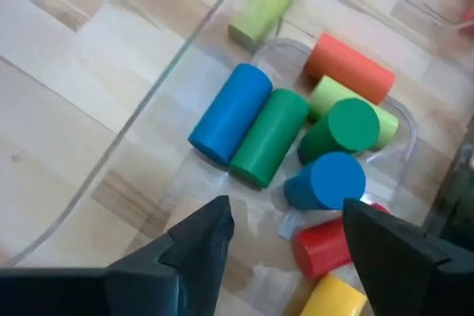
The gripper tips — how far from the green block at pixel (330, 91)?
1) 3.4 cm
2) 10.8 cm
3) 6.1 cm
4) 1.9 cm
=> 2
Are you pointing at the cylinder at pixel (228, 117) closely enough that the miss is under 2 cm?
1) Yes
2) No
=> 2
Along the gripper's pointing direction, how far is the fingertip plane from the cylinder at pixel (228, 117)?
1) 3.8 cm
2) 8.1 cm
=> 2
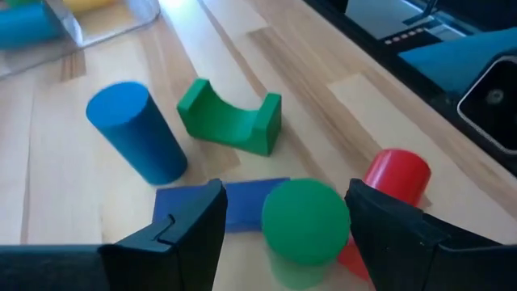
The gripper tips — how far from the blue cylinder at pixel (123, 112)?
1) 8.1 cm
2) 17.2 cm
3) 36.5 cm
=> 1
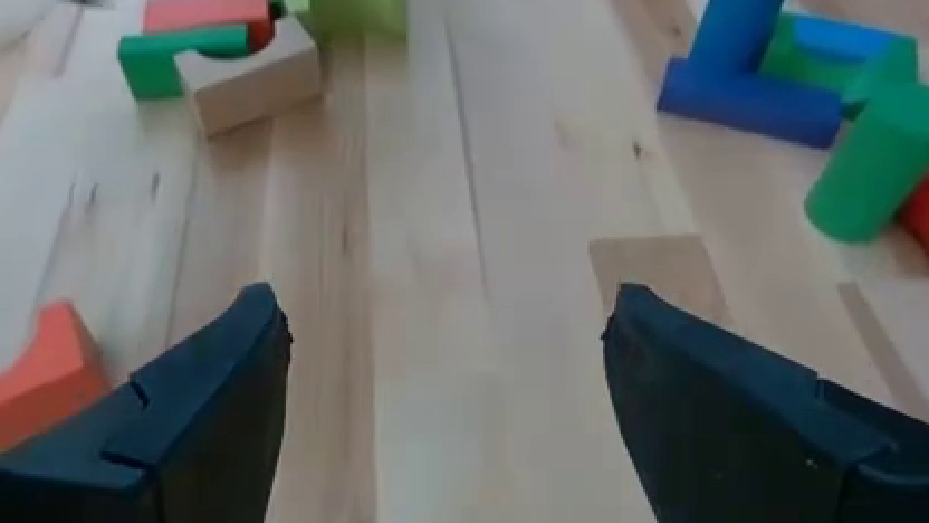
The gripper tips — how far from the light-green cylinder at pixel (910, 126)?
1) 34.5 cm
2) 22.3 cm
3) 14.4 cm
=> 2
